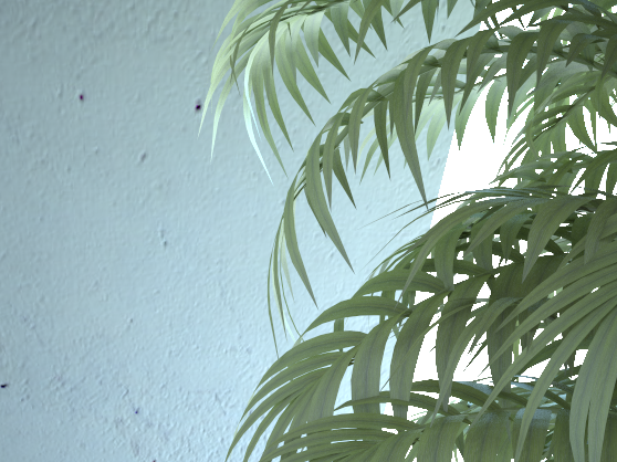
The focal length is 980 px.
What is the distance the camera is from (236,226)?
161 cm

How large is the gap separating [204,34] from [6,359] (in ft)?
2.23

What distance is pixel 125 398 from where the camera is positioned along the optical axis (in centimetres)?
180

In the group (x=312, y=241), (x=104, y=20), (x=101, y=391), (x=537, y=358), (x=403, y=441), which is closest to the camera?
(x=403, y=441)

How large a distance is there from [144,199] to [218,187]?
0.11 metres

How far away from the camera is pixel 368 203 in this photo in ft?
5.34

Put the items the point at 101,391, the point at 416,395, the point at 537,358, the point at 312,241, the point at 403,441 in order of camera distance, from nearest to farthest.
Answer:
the point at 403,441
the point at 416,395
the point at 537,358
the point at 312,241
the point at 101,391

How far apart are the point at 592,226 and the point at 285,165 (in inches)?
43.6

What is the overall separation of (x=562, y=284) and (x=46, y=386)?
144 centimetres

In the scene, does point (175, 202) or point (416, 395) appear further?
point (175, 202)

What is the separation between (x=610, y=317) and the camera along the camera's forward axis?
420 mm

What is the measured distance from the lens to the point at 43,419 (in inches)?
70.8

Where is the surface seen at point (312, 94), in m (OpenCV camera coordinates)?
(0.01, -0.20, 1.48)

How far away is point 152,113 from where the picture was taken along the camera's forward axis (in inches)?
57.3

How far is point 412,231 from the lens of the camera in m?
1.68

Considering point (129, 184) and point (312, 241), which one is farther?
point (312, 241)

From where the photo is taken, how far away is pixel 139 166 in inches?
59.3

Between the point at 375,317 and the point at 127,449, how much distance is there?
1.78 feet

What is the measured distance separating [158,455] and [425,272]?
1.46 m

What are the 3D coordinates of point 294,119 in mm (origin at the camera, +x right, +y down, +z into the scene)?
(-20, -167, 1504)

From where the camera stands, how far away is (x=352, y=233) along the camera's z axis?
65.4 inches

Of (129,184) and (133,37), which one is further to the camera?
(129,184)

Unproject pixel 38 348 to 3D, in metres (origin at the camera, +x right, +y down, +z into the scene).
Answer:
(-0.46, 0.20, 1.69)
